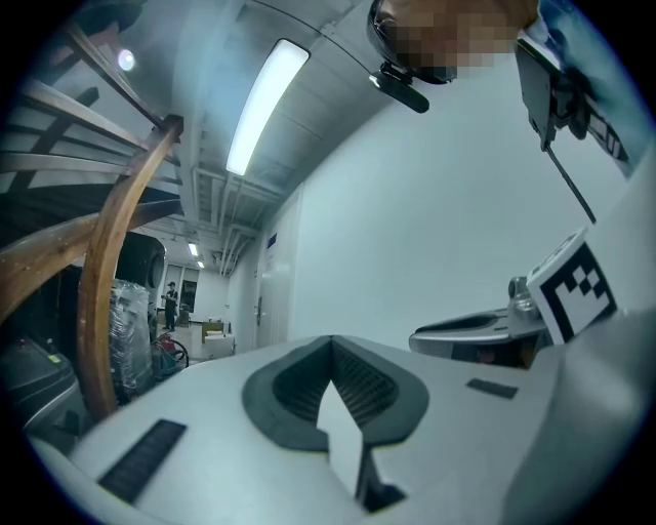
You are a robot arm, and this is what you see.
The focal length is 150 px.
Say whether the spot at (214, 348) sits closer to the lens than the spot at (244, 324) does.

nope

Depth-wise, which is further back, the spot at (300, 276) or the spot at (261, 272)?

the spot at (261, 272)

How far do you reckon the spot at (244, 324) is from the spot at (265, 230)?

approx. 1.57 metres

